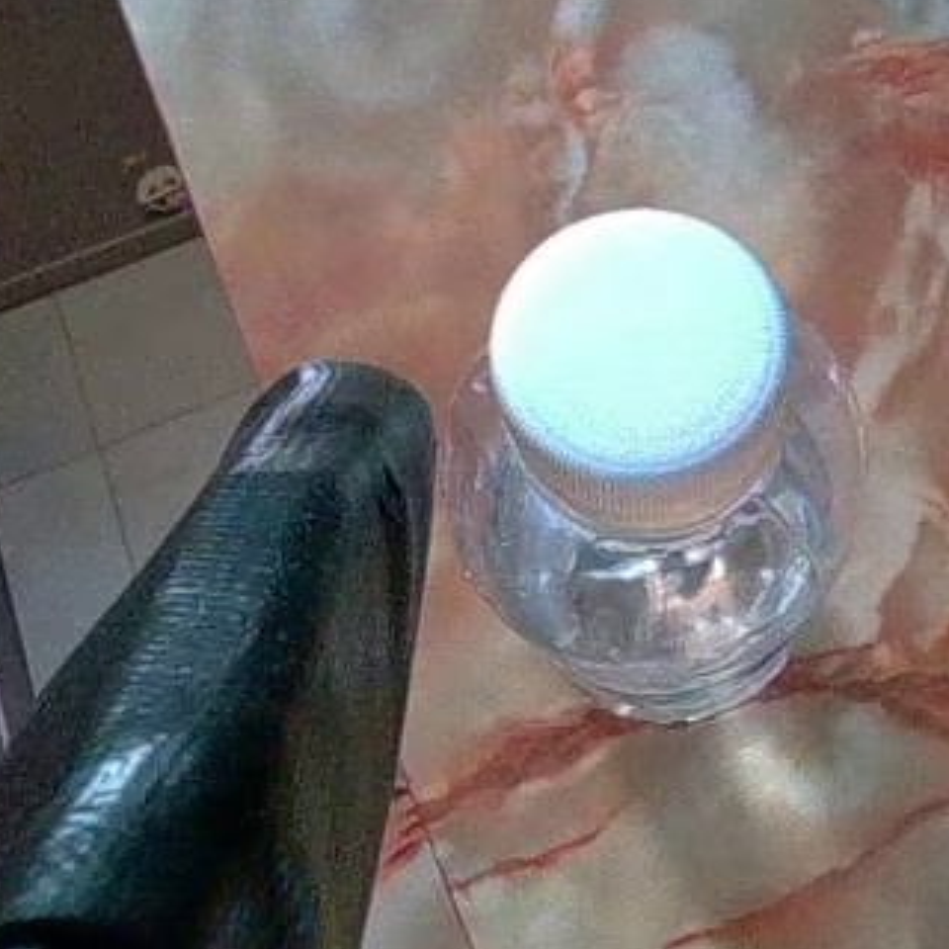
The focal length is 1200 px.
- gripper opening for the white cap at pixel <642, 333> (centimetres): 2.6
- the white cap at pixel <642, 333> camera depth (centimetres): 10.6
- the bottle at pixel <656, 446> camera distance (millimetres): 99
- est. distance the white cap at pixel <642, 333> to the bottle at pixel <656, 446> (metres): 0.012
